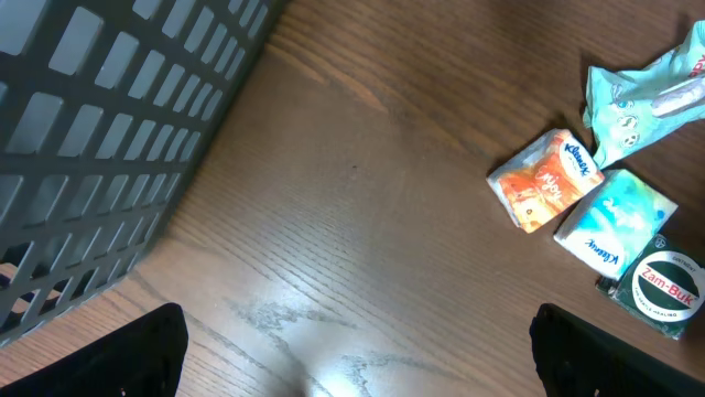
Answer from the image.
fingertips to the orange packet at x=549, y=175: 237 millimetres
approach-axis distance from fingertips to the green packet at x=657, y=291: 147 millimetres
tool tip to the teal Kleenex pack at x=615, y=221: 269 millimetres
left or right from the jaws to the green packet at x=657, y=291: Right
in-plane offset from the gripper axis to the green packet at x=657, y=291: Right: 237 millimetres, down: 115 millimetres
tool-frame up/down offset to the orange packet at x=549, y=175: Down: 31 millimetres
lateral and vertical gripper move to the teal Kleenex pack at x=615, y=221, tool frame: Right: 201 millimetres, down: 63 millimetres
